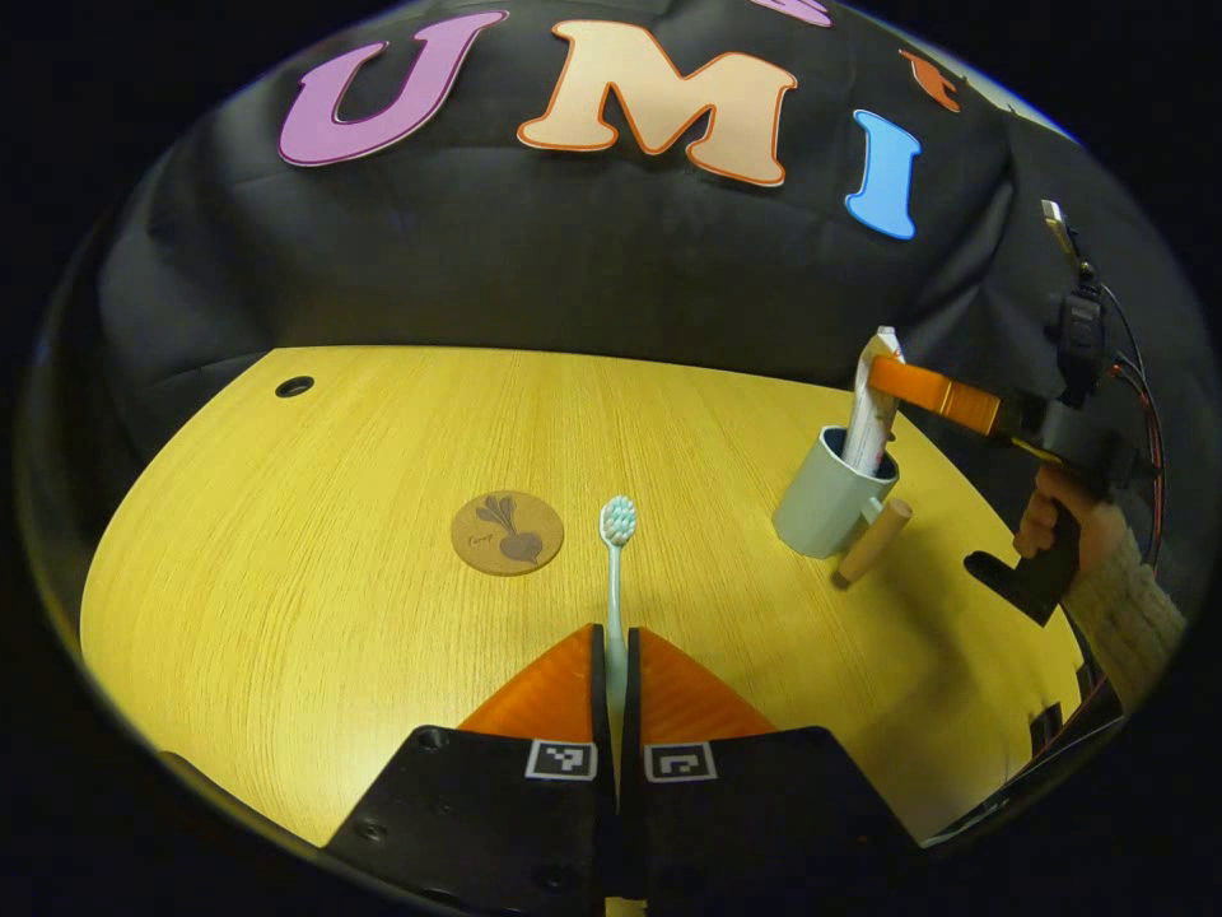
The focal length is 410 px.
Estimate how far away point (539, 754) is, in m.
0.064
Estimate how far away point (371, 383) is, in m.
0.394
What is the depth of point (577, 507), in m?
0.303
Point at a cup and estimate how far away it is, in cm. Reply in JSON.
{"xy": [834, 494], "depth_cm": 26.1}
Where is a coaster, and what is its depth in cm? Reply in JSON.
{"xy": [505, 524], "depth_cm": 27.3}
